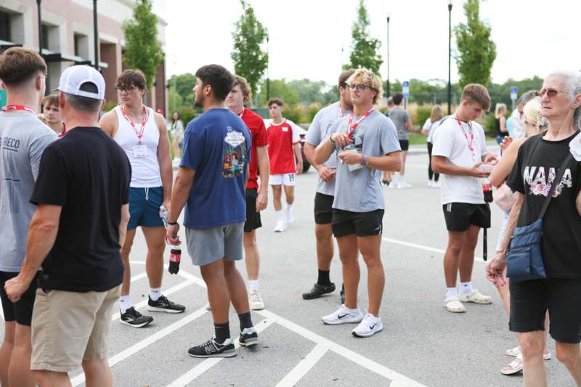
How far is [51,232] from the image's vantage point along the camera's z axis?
3064 mm

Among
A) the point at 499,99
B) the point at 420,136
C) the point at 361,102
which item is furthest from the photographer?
the point at 499,99

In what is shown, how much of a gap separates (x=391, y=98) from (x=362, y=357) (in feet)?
42.1

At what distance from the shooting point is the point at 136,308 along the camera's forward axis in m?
6.35

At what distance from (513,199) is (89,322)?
3163 millimetres

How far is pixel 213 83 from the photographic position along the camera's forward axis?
16.2 ft

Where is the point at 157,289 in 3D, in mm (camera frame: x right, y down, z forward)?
(-1250, 904, 6230)

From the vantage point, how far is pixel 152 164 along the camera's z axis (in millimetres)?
5863

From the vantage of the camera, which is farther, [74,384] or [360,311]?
[360,311]

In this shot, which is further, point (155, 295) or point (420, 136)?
point (420, 136)

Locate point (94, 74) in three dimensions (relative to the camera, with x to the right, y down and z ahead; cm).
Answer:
(-99, -60, 335)

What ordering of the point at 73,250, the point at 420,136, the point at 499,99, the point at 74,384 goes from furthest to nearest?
the point at 499,99 > the point at 420,136 > the point at 74,384 > the point at 73,250

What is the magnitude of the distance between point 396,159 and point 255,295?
78.7 inches

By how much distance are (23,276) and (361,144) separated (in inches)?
124

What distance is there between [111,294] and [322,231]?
3.49 meters

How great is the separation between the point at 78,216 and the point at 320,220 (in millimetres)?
3707

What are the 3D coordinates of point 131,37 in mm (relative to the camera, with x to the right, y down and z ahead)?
(-8535, -8398, 35531)

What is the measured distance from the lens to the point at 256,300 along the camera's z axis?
20.8 ft

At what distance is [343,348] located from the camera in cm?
517

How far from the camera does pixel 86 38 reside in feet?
123

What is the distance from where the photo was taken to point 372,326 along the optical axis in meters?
5.49

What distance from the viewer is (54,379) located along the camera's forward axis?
3.20 metres

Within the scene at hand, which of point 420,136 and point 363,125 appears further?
point 420,136
